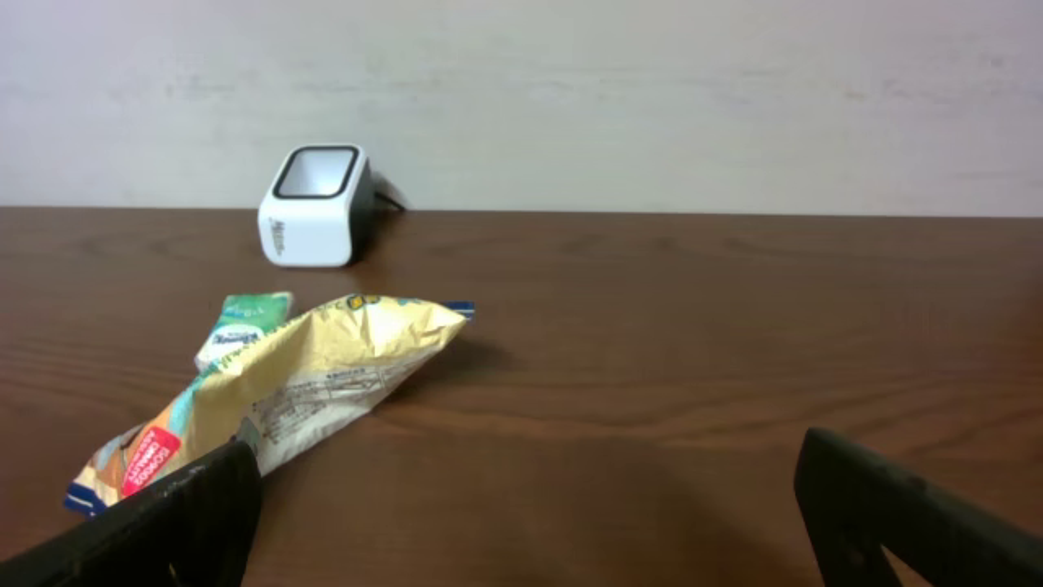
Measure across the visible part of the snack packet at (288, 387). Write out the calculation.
Real size: about 20.8 cm
Endpoints: (85, 511), (429, 302)
Size in the image = sqrt((429 - 85)^2 + (511 - 302)^2) = 403 px
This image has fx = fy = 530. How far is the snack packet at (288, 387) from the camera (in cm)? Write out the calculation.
Depth = focal length * real size / size in the image = 530 * 20.8 / 403 = 27.4 cm
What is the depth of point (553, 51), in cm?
52.7
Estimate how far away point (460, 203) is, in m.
0.619
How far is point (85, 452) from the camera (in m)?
0.319
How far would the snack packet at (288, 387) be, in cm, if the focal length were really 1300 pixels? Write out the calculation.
Depth = focal length * real size / size in the image = 1300 * 20.8 / 403 = 67.1 cm
